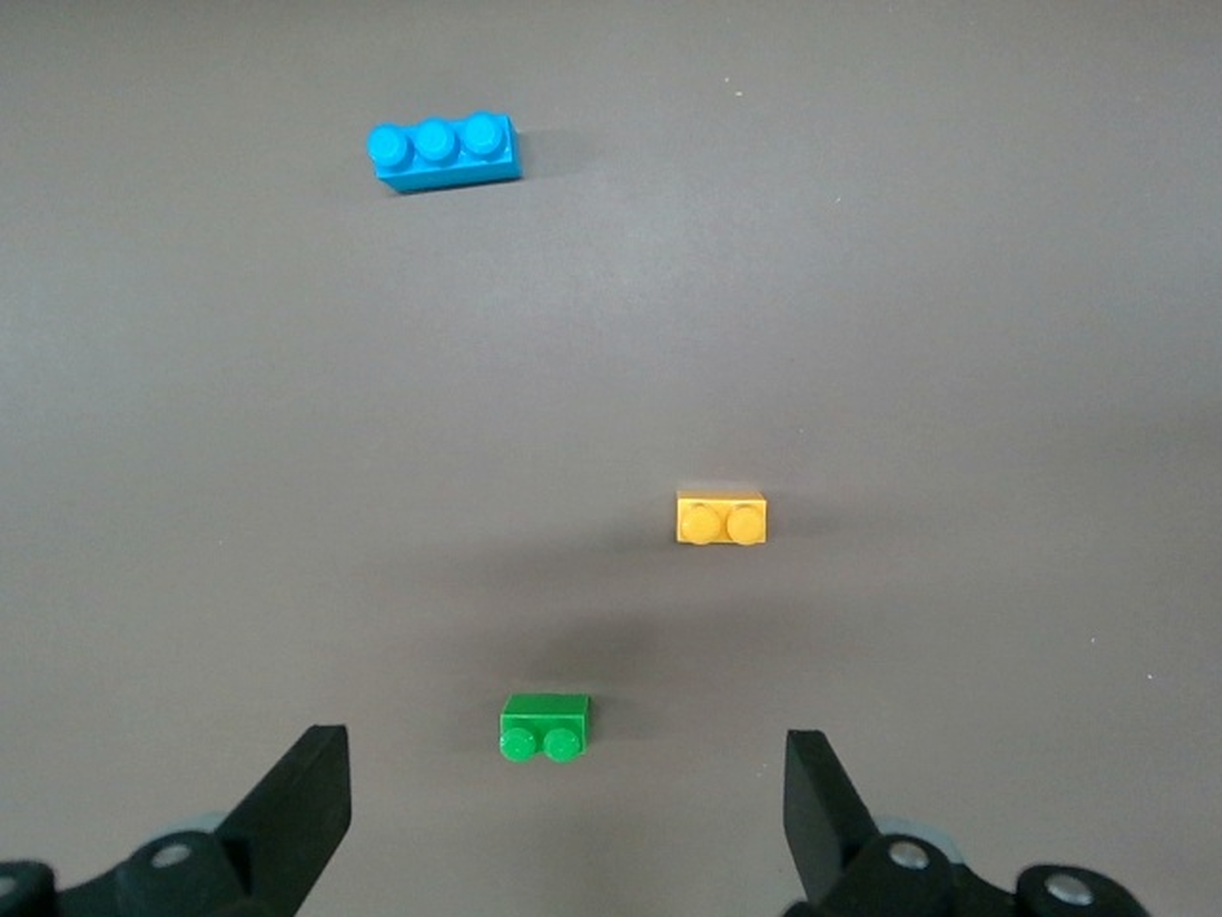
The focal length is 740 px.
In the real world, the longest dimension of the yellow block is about 2.4in.
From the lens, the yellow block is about 20.3in away.
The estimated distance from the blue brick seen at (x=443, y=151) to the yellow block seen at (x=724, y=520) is 12.2in.
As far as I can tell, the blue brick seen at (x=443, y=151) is 19.0in from the camera.
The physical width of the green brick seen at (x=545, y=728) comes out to 2.5in.
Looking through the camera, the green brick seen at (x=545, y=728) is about 21.4in away.
